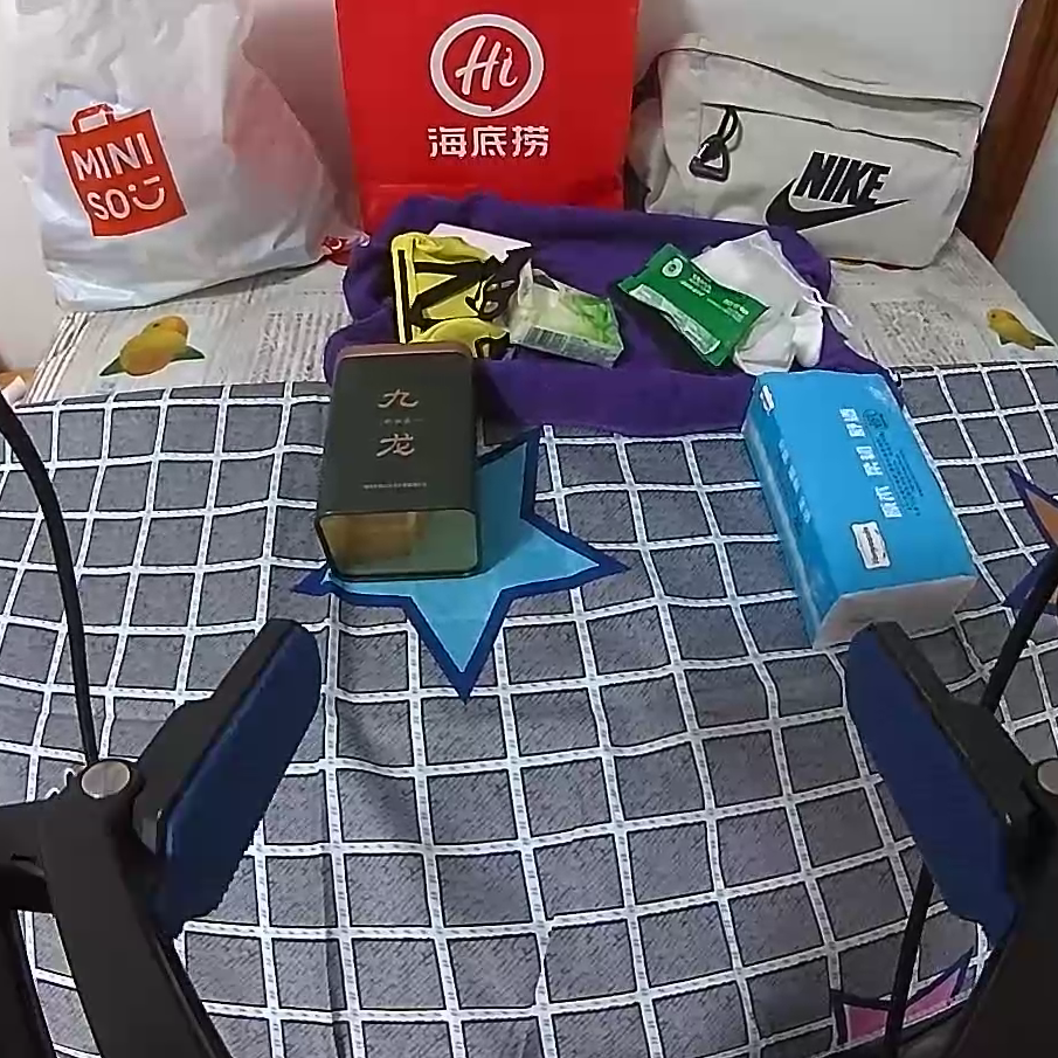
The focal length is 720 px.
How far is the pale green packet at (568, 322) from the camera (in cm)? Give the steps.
Real size ~ 8.0 cm
Edge pixels: (511, 300), (623, 344)
Size in the image = sqrt((623 - 511)**2 + (344 - 300)**2) = 120 px
Distance = focal length * real size / size in the image = 720 * 8.0 / 120 = 48.0 cm
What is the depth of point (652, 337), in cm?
51.0
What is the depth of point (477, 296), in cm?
46.8
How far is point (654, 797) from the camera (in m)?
0.296
